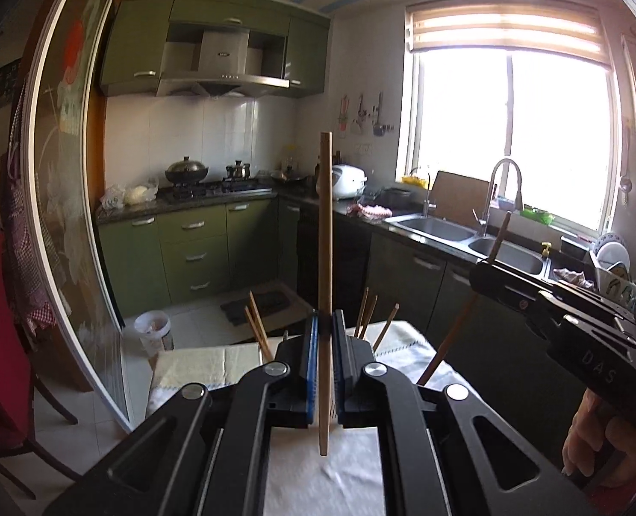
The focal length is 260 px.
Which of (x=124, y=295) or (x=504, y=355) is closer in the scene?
(x=504, y=355)

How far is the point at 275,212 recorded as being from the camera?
73.62 inches

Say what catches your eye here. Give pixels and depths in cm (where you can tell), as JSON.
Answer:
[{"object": "pale cloth", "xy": [197, 363], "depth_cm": 46.4}, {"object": "light wooden chopstick", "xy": [325, 231]}, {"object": "double sink", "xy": [454, 235]}, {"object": "curved glass sliding door", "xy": [69, 231]}]

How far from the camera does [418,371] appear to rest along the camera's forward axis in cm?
47.6

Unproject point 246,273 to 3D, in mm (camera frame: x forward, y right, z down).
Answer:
(1933, -539, 116)

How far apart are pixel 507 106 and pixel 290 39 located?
1.65m

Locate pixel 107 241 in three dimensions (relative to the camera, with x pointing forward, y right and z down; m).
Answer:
(1.202, -1.263, -0.092)

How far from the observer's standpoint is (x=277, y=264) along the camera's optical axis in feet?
6.80

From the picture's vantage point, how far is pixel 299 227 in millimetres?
1691

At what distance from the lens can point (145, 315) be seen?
1348 millimetres

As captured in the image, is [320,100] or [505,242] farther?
[320,100]

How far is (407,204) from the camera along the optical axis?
5.093ft

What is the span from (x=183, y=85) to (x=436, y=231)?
1.88 meters

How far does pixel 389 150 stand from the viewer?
1674mm

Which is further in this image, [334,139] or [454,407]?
[334,139]

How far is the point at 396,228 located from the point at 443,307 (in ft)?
1.34

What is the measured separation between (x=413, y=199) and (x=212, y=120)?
1.68m

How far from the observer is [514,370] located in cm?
72.0
